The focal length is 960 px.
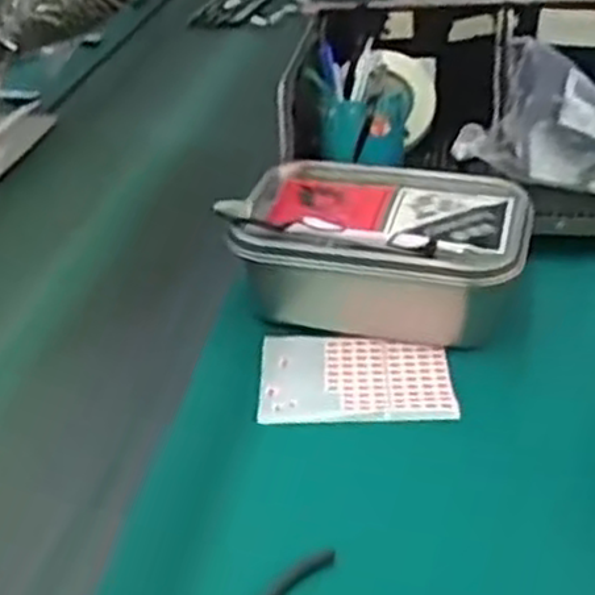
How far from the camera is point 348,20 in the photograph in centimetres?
115.9

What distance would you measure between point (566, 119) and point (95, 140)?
747 mm

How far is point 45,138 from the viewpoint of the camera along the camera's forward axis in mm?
1355

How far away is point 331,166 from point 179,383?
10.01 inches

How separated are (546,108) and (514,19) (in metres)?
0.13

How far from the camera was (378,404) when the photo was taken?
756 mm

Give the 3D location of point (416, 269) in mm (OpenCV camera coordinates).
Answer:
(96, -23, 775)

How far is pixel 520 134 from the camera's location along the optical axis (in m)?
0.96

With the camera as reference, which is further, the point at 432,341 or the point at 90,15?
the point at 90,15

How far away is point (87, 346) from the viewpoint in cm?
88.9

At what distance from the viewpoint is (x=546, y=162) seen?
1003 millimetres

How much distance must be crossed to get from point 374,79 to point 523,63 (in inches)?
6.22

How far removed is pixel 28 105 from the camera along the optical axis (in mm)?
1412

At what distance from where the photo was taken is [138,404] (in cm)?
88.9

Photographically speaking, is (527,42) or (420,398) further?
(527,42)

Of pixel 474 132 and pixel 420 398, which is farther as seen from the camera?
pixel 474 132

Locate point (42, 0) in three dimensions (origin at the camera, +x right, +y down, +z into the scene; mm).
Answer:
(-300, -349, 1143)

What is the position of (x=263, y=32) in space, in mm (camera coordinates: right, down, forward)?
(-62, -491, 1797)

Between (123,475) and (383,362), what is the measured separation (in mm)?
277

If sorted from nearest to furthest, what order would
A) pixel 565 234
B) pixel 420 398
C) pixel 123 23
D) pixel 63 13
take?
pixel 420 398, pixel 565 234, pixel 63 13, pixel 123 23

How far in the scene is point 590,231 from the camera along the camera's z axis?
96.2 cm

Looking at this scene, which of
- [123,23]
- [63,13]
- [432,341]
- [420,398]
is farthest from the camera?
[123,23]

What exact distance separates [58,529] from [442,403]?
38.4 cm
